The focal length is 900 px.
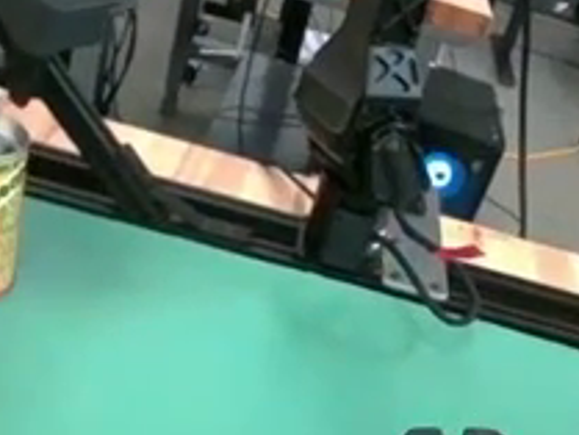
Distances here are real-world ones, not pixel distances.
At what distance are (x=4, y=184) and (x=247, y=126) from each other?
2.24 m

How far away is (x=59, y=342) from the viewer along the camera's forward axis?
0.53 m

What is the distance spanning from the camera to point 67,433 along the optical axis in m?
0.47

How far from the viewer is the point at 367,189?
61.1 centimetres

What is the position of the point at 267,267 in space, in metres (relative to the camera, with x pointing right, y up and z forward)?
(-0.015, -0.037, 0.659)

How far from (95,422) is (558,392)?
314 millimetres

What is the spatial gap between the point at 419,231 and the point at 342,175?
7.3 centimetres

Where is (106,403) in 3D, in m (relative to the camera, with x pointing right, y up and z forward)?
(-0.099, -0.102, 0.498)

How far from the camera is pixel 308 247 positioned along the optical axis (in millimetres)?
671

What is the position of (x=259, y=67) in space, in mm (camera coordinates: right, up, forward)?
(-86, 451, 2898)

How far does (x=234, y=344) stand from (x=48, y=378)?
11.8 cm

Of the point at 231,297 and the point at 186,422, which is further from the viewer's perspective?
the point at 231,297

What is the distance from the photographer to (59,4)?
0.45 metres

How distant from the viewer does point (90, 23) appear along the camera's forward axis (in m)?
0.46

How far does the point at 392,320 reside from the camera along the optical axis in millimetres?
638

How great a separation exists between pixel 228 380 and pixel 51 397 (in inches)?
4.00

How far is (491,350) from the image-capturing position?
0.64 m

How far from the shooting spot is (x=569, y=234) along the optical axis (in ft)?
9.29
